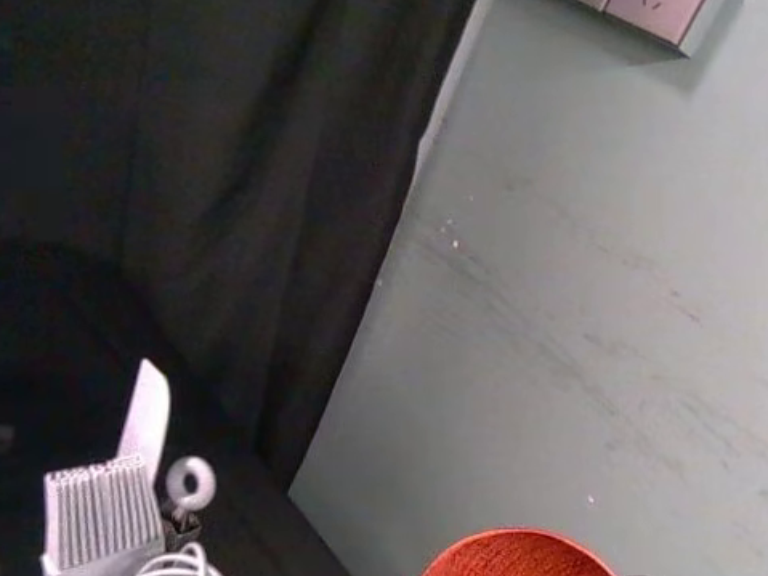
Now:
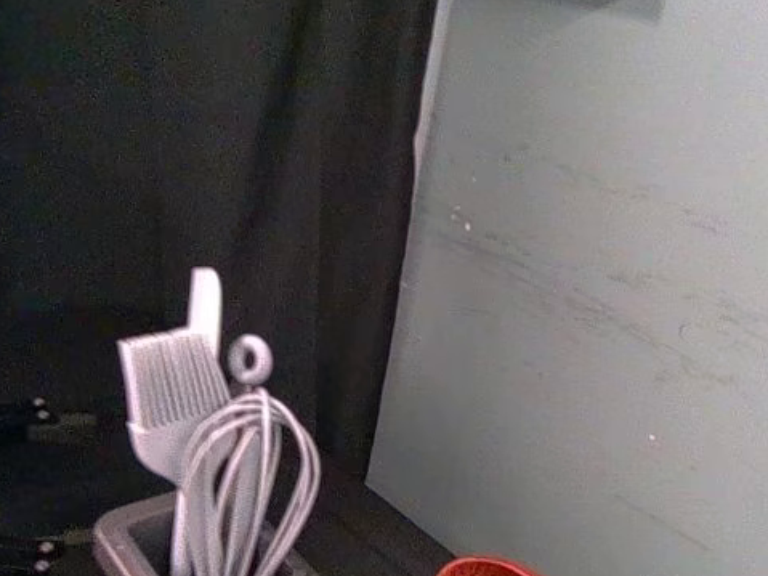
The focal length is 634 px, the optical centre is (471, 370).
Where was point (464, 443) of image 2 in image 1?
[406, 454]
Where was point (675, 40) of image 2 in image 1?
[704, 122]
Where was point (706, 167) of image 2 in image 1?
[703, 257]
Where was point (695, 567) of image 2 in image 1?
out of view
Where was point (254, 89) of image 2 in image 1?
[261, 55]
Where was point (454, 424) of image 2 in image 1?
[401, 433]
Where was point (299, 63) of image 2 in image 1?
[315, 37]
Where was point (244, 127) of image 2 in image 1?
[243, 93]
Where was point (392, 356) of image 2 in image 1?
[352, 350]
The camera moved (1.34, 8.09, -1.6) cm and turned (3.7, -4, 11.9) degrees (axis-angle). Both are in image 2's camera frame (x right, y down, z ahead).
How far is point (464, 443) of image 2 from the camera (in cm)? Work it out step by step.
In image 1: (406, 454)
Lens distortion: small
With the camera's turn undone = (406, 454) rotated by (-3.7, 4, -11.9) degrees = (473, 503)
Shift in y = 503 - 443 = 60 px
Pixels from centre = 503 - 370 = 133 px
Depth = (focal length · move down - pixels from centre · move ahead) / shift = (634 · 8.09 - 133 · (-1.6)) / 60 = (5129.06 - (-212.8)) / 60 = 5341.86 / 60 = 89.0 cm
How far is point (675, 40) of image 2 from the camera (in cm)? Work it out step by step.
In image 1: (704, 122)
Lens distortion: small
With the camera's turn undone = (704, 122) rotated by (-3.7, 4, -11.9) degrees = (696, 115)
Shift in y = 115 - 40 = 75 px
Pixels from centre = 115 - 370 = -255 px
Depth = (focal length · move down - pixels from centre · move ahead) / shift = (634 · 8.09 - (-255) · (-1.6)) / 75 = (5129.06 - 408) / 75 = 4721.06 / 75 = 62.9 cm
